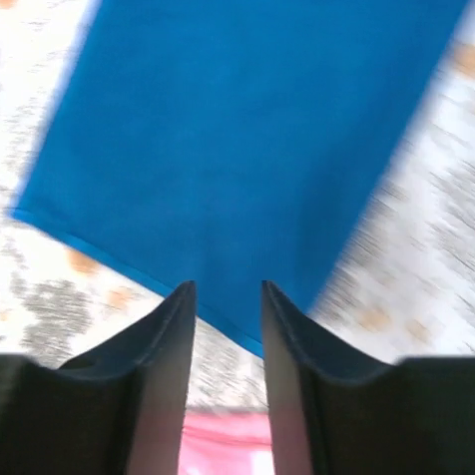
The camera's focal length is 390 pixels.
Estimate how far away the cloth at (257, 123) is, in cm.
27.8
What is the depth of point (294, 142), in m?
0.254
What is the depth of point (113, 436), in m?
0.055
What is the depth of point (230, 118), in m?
0.262
